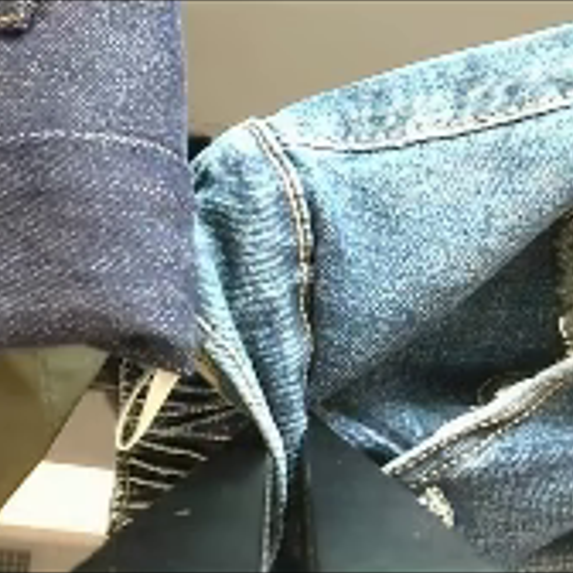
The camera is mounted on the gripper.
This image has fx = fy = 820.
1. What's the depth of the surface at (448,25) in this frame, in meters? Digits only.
0.244
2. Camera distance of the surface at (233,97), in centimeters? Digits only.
23.8
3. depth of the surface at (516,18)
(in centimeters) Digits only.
24.7
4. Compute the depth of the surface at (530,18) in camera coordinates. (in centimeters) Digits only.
24.7
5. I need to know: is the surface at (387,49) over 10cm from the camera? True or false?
true
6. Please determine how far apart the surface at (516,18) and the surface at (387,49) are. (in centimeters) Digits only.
4.1
